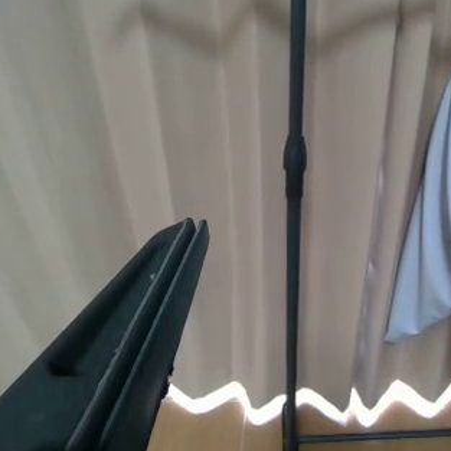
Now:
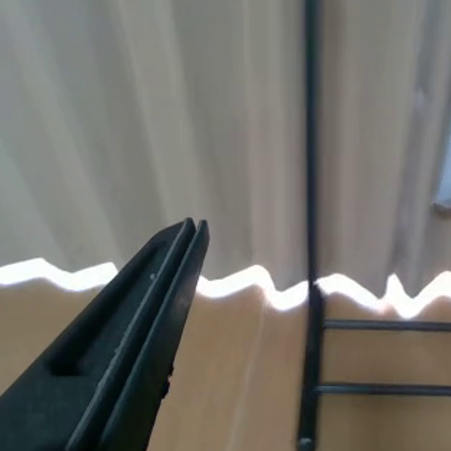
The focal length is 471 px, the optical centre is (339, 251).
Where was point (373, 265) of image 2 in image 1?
[337, 382]
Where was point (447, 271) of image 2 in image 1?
[398, 380]
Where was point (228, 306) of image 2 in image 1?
[211, 423]
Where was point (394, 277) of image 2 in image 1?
[354, 390]
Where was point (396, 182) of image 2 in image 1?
[356, 321]
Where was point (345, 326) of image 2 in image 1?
[315, 441]
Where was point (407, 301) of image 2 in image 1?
[366, 412]
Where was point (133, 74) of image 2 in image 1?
[136, 251]
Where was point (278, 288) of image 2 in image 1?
[254, 407]
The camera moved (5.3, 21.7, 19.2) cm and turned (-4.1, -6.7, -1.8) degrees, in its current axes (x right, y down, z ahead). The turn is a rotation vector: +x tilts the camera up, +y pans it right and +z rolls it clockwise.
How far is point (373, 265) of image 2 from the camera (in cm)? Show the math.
In image 1: (337, 382)
Lens distortion: small
Without the rotation = (337, 382) rotated by (4.1, 6.7, 1.8) degrees = (388, 348)
Parallax in y = 348 - 265 = 83 px
Pixels from centre = 348 - 251 = 97 px
Depth = (focal length * move down - pixels from centre * move ahead) / parallax = (471 * 21.7 - 97 * 19.2) / 83 = (10220.7 - 1862.4) / 83 = 8358.3 / 83 = 100.7 cm
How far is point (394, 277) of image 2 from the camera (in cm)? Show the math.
In image 1: (354, 390)
Lens distortion: small
Without the rotation = (354, 390) rotated by (4.1, 6.7, 1.8) degrees = (405, 356)
Parallax in y = 356 - 277 = 79 px
Pixels from centre = 356 - 251 = 105 px
Depth = (focal length * move down - pixels from centre * move ahead) / parallax = (471 * 21.7 - 105 * 19.2) / 79 = (10220.7 - 2016) / 79 = 8204.7 / 79 = 103.9 cm
